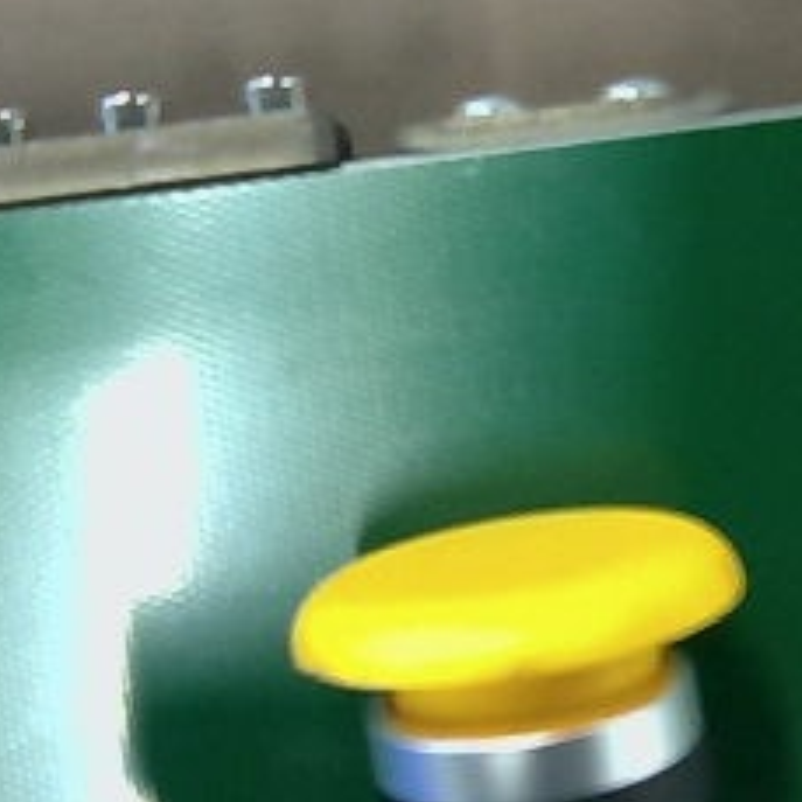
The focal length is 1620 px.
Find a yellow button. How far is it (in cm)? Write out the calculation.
Pixel: (506, 625)
Endpoints: (292, 651), (740, 595)
Size in the image = sqrt((740 - 292)^2 + (651 - 595)^2) = 451 px
Physical size: about 4.1 cm
Depth = focal length * physical size / size in the image = 1620 * 4.1 / 451 = 14.7 cm
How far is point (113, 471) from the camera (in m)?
0.16
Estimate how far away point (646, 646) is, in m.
0.14
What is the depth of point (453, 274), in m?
0.16
